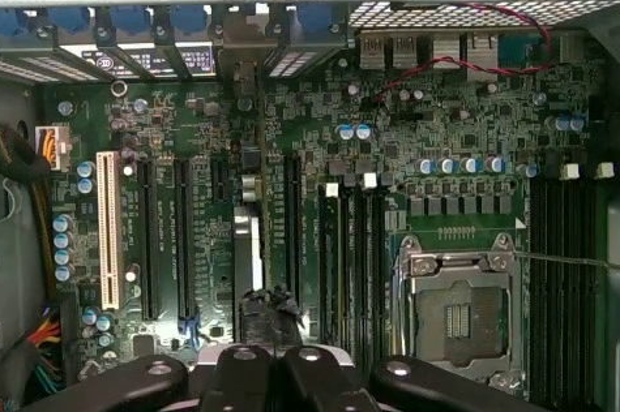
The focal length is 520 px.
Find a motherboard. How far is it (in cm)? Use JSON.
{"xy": [370, 197], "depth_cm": 29.0}
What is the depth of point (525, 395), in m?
0.299
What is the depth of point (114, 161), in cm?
27.5
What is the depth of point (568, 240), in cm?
29.6
